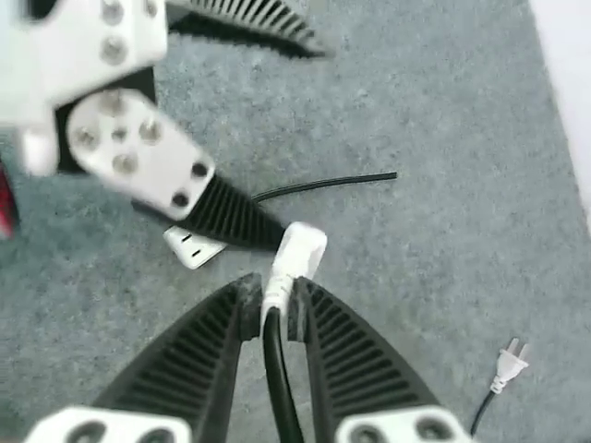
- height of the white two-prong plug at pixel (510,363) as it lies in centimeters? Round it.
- 2 centimetres
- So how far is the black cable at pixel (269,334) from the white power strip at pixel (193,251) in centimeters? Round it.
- 17 centimetres
